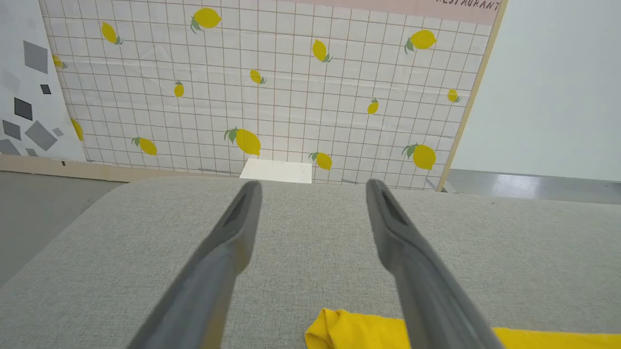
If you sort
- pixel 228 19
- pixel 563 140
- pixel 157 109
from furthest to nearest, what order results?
pixel 563 140 > pixel 157 109 > pixel 228 19

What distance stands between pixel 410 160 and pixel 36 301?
938 mm

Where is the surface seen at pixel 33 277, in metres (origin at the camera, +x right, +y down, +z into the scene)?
(-0.267, 0.100, 0.246)

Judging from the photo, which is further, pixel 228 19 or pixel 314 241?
pixel 228 19

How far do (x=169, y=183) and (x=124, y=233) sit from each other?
4.75 inches

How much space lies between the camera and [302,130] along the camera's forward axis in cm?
88.9

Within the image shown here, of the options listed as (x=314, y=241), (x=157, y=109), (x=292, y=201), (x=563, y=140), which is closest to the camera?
(x=314, y=241)

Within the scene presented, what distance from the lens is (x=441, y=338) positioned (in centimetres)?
6.1

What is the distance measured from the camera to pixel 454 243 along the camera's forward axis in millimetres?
321

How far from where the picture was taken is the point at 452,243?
0.321 metres

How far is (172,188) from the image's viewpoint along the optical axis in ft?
1.306

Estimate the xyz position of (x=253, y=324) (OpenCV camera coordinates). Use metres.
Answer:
(-0.046, 0.120, 0.219)

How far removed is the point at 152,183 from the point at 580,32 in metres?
1.360

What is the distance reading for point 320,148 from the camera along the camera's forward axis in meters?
0.922

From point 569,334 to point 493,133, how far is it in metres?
1.040

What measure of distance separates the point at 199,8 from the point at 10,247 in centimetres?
85.7

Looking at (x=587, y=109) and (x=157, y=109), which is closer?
(x=157, y=109)

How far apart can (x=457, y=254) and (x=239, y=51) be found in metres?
0.735

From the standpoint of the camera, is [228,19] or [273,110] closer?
[228,19]

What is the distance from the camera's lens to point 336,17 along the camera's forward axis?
729mm

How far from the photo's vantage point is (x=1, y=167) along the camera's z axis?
0.968 m

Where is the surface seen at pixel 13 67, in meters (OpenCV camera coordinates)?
(-0.917, -0.330, 0.770)

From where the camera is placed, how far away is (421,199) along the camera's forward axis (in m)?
0.413
